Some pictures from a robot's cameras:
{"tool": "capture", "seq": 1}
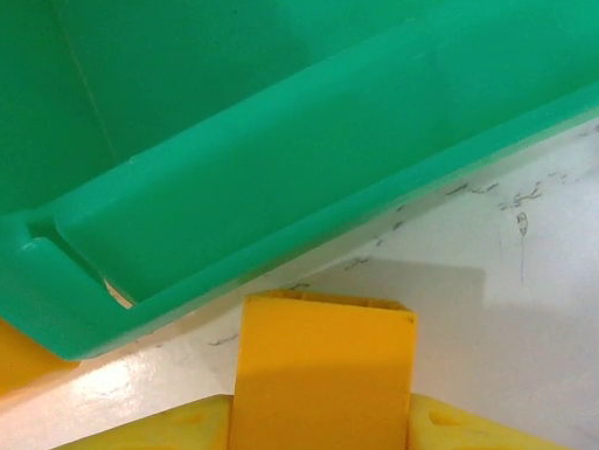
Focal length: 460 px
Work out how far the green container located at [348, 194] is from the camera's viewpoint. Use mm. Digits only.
71

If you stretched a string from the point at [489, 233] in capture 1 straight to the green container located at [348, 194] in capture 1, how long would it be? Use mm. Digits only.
55

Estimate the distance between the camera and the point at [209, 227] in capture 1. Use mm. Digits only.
69

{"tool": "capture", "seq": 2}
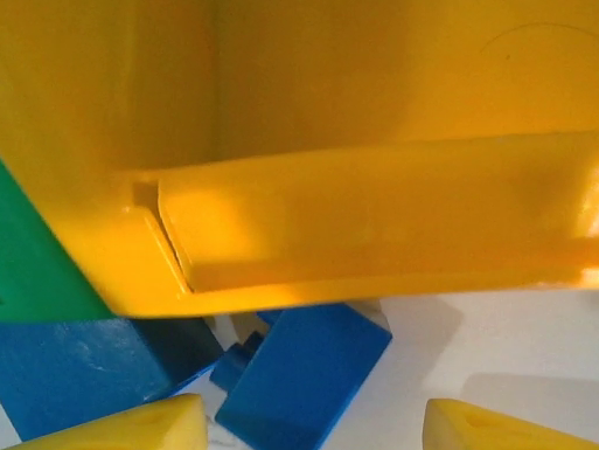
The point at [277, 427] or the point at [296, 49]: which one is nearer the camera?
point at [277, 427]

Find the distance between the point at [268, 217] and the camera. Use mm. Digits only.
63

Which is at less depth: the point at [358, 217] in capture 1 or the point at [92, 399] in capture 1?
point at [358, 217] in capture 1

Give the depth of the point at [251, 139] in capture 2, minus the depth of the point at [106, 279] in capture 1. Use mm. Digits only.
40

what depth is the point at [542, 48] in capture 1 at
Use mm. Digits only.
65

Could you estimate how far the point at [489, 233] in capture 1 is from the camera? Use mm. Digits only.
110

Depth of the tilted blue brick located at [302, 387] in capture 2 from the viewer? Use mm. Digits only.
81

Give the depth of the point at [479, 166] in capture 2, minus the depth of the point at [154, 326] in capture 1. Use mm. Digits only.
-25

